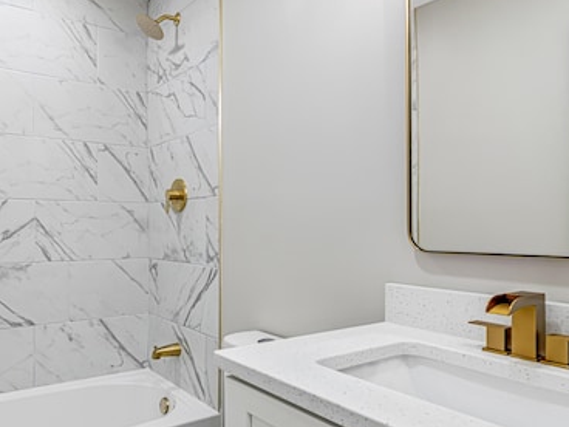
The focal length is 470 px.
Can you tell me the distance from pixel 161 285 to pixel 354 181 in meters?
1.39

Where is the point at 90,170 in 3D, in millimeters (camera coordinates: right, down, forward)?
(-1021, -224, 2324)

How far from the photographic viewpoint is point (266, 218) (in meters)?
1.79

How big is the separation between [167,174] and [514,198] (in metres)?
1.69

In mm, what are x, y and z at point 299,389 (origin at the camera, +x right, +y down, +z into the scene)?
(20, 283, 755)

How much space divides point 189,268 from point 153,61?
1.17m

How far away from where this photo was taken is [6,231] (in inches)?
80.4

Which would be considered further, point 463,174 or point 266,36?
point 266,36

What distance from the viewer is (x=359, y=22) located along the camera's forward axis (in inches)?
57.3

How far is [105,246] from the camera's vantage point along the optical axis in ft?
7.79

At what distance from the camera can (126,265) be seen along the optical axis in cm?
245

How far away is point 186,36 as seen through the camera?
226cm

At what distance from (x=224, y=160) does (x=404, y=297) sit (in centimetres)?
102

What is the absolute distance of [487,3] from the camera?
1213mm

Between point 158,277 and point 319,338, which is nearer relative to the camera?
point 319,338

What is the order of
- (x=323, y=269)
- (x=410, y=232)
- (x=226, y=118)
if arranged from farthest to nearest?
1. (x=226, y=118)
2. (x=323, y=269)
3. (x=410, y=232)

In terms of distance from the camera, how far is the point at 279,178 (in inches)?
68.5

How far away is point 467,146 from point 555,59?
0.79ft

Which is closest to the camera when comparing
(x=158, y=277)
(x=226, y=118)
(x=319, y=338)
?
(x=319, y=338)

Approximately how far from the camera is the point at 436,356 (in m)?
1.07

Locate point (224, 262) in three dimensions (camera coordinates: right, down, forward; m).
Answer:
(-0.26, 0.21, 2.00)

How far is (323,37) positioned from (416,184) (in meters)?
0.60

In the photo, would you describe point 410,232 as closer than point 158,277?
Yes
